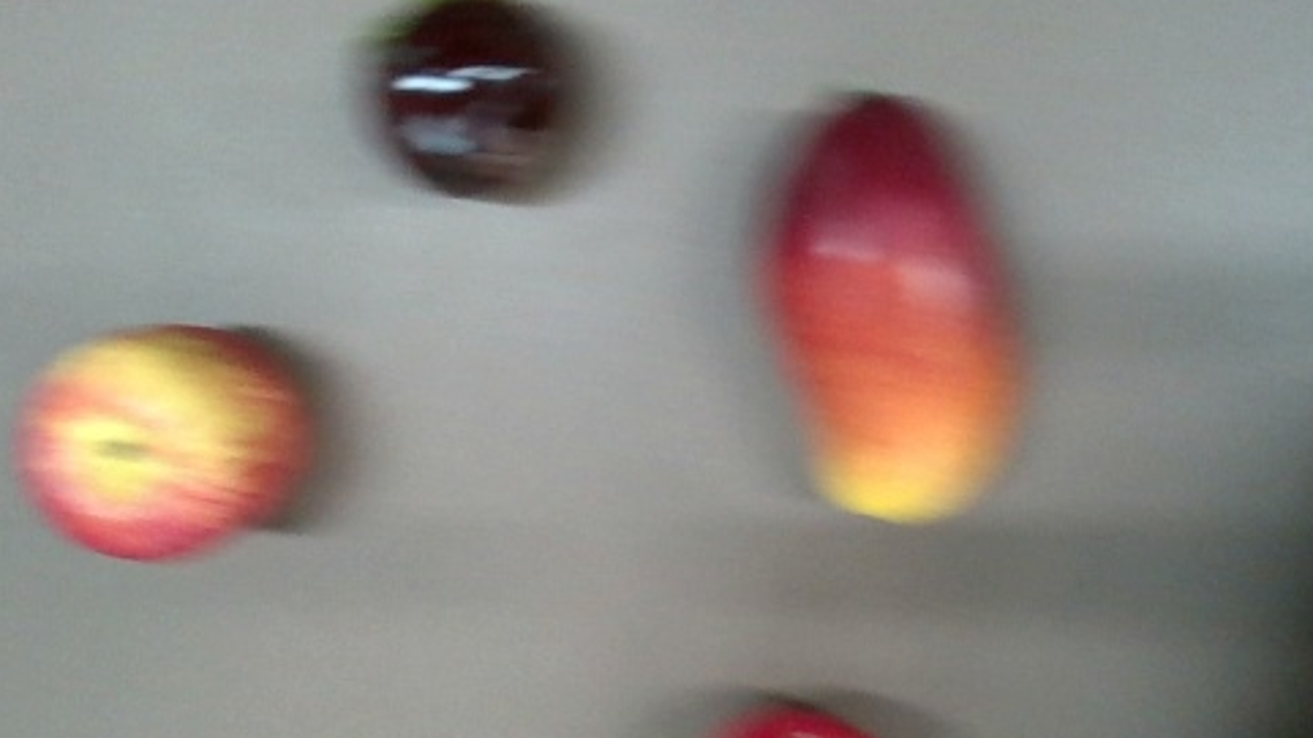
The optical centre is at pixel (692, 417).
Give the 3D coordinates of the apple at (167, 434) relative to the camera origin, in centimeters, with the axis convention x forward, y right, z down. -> [30.4, -15.2, 0.5]
